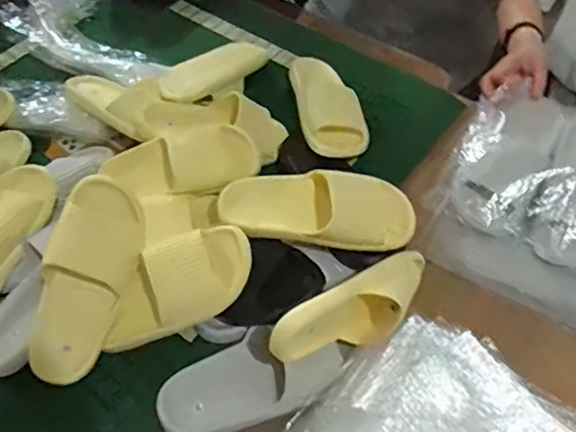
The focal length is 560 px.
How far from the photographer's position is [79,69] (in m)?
0.963

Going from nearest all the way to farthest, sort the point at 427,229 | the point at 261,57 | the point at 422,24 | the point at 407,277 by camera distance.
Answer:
the point at 407,277 → the point at 427,229 → the point at 261,57 → the point at 422,24

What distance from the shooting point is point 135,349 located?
69.6cm

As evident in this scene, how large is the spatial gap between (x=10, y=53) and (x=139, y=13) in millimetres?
260

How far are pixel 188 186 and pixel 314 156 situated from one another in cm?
21.2

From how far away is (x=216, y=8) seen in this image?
3.775ft

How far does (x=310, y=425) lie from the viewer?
0.653 meters

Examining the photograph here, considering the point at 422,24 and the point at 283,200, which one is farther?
the point at 422,24

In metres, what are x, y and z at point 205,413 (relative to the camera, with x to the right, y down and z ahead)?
(-0.097, 0.230, 0.658)

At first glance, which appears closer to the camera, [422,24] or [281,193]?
[281,193]

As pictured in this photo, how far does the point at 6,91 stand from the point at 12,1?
24.2 cm

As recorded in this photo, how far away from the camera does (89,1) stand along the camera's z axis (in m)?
1.086

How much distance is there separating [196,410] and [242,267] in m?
0.175

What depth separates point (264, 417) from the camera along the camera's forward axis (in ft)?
2.162

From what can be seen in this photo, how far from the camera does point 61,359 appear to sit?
0.674 meters

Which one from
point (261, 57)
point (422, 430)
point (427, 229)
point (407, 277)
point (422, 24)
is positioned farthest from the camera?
point (422, 24)

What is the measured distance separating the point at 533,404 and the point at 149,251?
1.543 ft

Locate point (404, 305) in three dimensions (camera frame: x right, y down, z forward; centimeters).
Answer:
(14.0, 10.8, 68.2)

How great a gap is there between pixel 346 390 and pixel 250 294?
16.3 centimetres

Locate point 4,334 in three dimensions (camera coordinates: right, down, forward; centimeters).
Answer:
(-35.0, 14.7, 69.0)

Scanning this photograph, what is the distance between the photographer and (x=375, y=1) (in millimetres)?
2193

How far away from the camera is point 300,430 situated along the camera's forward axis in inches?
25.59

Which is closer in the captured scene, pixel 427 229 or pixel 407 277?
pixel 407 277
